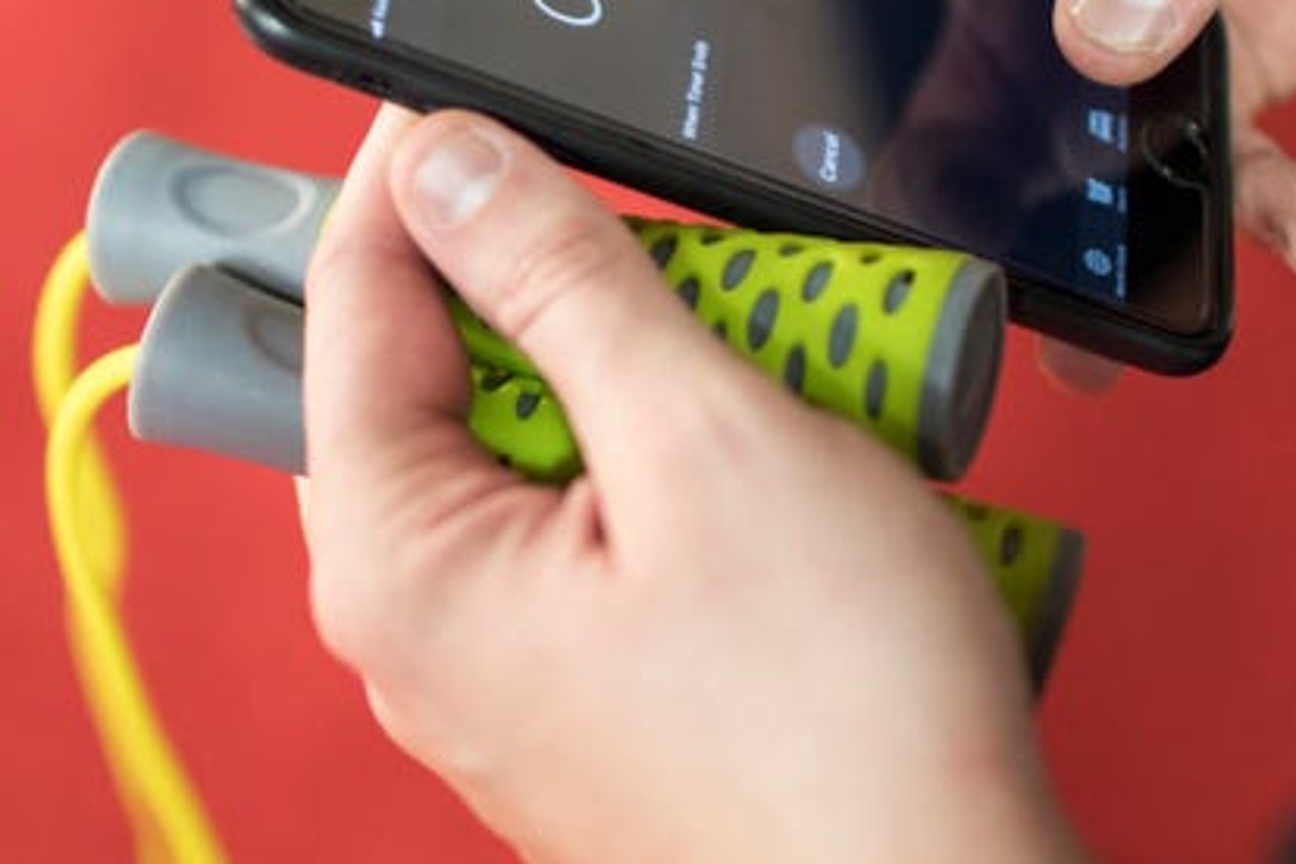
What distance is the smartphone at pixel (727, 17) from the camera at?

35.0 centimeters

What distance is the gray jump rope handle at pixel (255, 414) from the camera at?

31.4 centimeters

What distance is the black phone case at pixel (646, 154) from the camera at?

33.4 centimeters

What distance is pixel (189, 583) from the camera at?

48.6 centimeters

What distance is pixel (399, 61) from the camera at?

32.5 centimeters

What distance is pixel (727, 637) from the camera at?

26.2 centimeters

